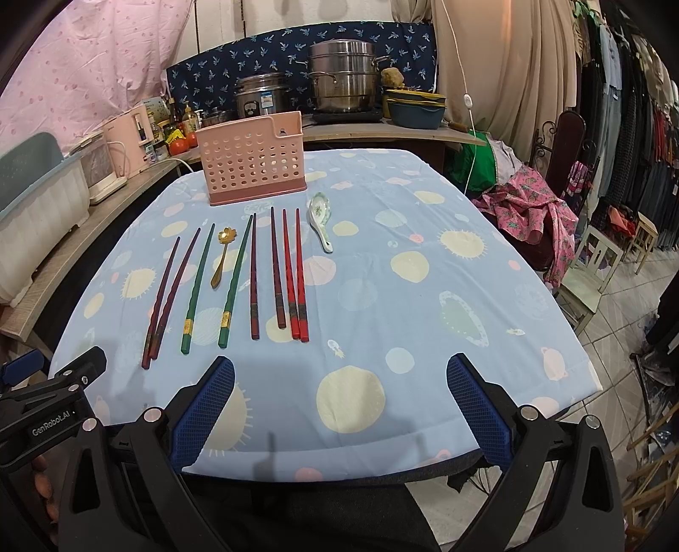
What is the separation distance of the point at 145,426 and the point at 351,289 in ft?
0.748

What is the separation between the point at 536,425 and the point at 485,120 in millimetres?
1546

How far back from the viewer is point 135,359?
8.03 inches

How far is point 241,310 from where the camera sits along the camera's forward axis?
252mm

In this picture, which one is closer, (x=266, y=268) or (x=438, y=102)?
(x=266, y=268)

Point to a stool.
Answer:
[594, 272]

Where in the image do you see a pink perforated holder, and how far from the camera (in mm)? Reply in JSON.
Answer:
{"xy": [255, 164], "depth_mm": 401}

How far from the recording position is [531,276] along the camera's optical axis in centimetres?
27.9

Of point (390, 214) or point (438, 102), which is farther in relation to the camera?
point (438, 102)

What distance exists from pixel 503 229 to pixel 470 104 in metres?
0.509

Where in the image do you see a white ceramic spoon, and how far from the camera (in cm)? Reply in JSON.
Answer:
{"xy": [321, 221], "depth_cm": 36.7}

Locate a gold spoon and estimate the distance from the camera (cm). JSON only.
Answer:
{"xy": [222, 259], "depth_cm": 31.5}

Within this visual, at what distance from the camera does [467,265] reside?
0.955 ft

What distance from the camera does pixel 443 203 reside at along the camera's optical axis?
1.338 ft

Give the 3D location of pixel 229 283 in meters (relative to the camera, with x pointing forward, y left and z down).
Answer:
(0.283, 0.128, -0.003)

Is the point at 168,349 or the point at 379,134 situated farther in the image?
the point at 379,134

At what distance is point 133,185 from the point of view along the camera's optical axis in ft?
1.770

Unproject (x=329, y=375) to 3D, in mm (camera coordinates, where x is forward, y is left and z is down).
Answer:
(200, 9, 72)

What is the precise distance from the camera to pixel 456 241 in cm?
32.6

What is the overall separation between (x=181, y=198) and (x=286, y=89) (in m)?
0.806

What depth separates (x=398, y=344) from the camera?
220 millimetres
